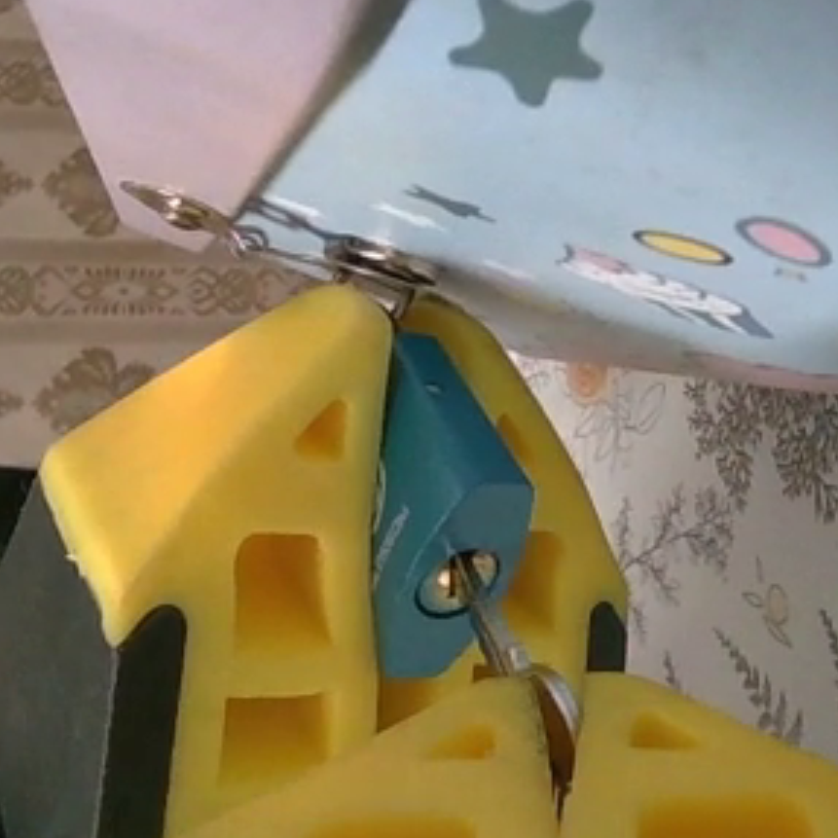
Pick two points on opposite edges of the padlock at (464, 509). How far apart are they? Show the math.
Real size ~ 1.4 cm
Endpoints: (379, 503), (528, 514)
Size in the image = sqrt((528 - 379)**2 + (514 - 503)**2) = 149 px
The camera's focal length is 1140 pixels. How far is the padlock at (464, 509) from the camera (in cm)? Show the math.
Distance from the camera = focal length * real size / size in the image = 1140 * 1.4 / 149 = 10.7 cm
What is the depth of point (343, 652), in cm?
10.5
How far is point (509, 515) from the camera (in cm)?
10.5
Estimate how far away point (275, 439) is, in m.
0.10
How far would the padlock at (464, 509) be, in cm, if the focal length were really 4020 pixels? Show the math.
Distance from the camera = focal length * real size / size in the image = 4020 * 1.4 / 149 = 37.8 cm
